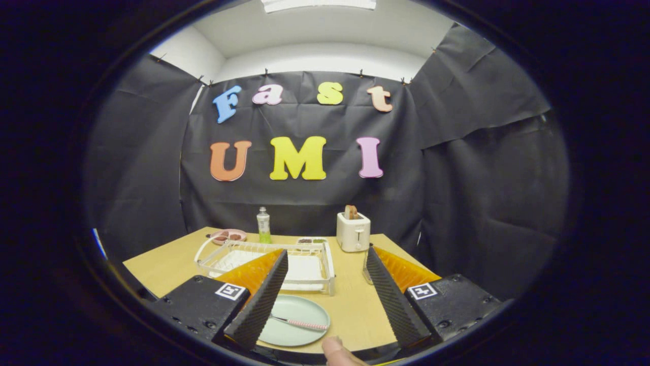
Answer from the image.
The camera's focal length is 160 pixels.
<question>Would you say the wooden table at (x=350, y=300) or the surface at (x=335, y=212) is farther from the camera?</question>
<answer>the surface at (x=335, y=212)</answer>
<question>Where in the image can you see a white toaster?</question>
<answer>(x=353, y=231)</answer>
